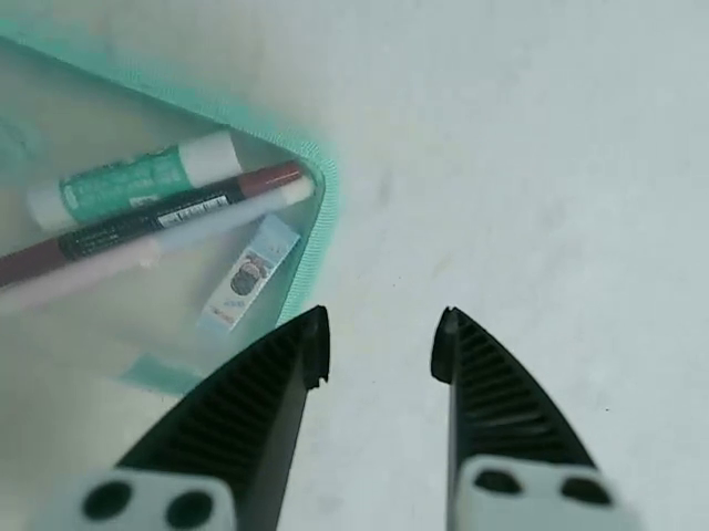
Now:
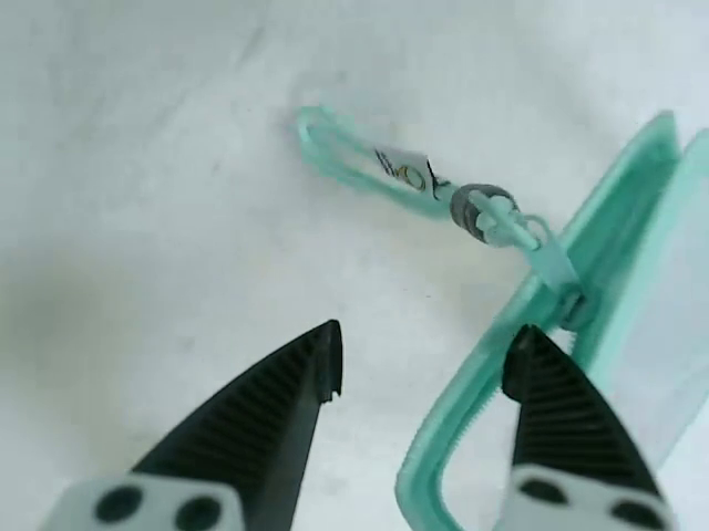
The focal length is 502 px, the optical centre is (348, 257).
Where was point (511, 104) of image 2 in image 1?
[468, 84]
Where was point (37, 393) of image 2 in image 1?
[15, 471]
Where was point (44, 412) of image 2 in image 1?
[26, 490]
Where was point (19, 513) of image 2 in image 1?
out of view
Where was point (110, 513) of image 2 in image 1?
on the gripper
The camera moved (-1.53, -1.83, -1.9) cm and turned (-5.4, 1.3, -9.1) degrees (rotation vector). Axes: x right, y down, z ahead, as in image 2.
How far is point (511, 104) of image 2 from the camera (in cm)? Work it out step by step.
Same point in image 1: (468, 84)
Lens distortion: small
Without the rotation = (468, 84) rotated by (5.4, -1.3, 9.1) degrees = (491, 52)
Disparity in y = 52 - 104 = -52 px
Pixels from centre = 52 - 257 = -205 px
Depth = (focal length * move down - pixels from centre * move ahead) / disparity = (502 * (-1.83) - (-205) * (-1.9)) / (-52) = (-918.66 - 389.5) / (-52) = -1308.16 / (-52) = 25.2 cm
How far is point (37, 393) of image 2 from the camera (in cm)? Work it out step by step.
Same point in image 1: (15, 471)
Lens distortion: small
Without the rotation = (15, 471) rotated by (5.4, -1.3, 9.1) degrees = (-17, 366)
Disparity in x = -17 - 37 = -54 px
Pixels from centre = -17 - 348 = -365 px
Depth = (focal length * move right - pixels from centre * move ahead) / disparity = (502 * (-1.53) - (-365) * (-1.9)) / (-54) = (-768.06 - 693.5) / (-54) = -1461.56 / (-54) = 27.1 cm
